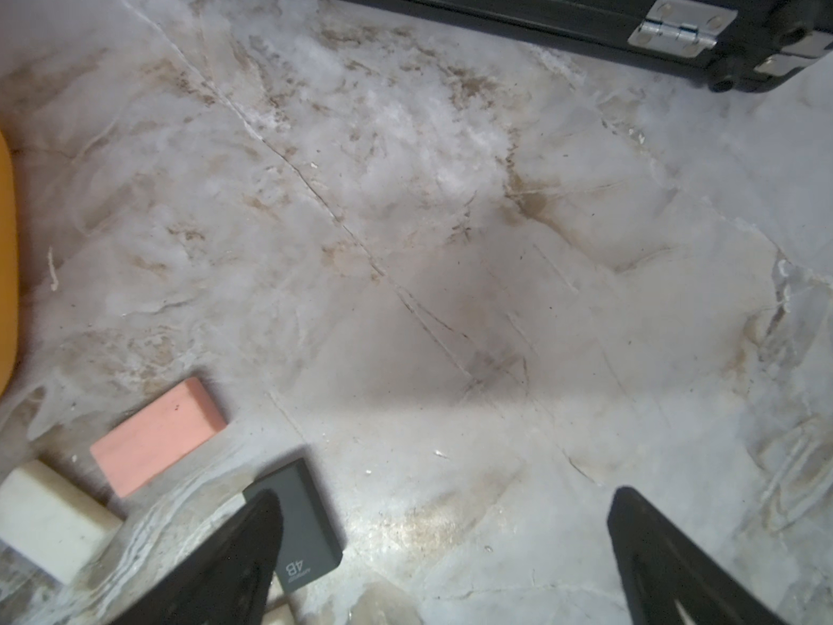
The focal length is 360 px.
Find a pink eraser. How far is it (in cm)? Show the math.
Location: (166, 430)
Edge pixels: (139, 411), (175, 462)
Apparent size = sqrt((175 - 139)^2 + (462 - 411)^2) = 62 px
Actual size: about 2.4 cm
Depth = focal length * actual size / apparent size = 360 * 2.4 / 62 = 13.9 cm
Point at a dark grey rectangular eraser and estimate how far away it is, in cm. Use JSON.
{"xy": [311, 550], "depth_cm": 14.9}
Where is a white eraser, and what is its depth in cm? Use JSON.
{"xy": [52, 524], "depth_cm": 14.3}
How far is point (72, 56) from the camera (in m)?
0.160
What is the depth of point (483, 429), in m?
0.167
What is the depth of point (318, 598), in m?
0.159
